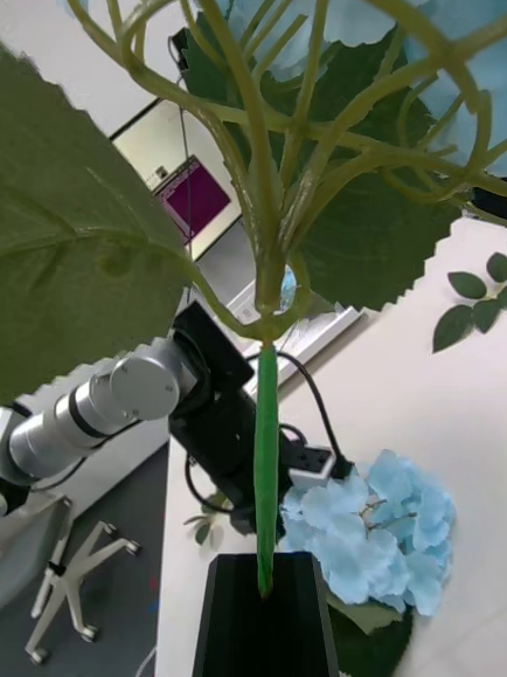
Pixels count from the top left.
what depth is the point at 291,380 at
Measure in centimetres. No need to be exact. Return JSON.
=> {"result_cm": 81}
Quick one: depth of the point at 382,469? Measure in centimetres. No need to be exact. Return JSON.
=> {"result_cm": 44}
Can you tell how far the point at 440,675 is from the camera? Measure in centimetres. No need to be exact. Return JSON.
=> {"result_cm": 34}
Say the depth of the point at 102,551. Measure in centimetres. No need to be exact. Return JSON.
=> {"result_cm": 228}
Which is closer to the camera if you compare the point at 481,674 and the point at 341,370? Return JSON.
=> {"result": "point at 481,674"}
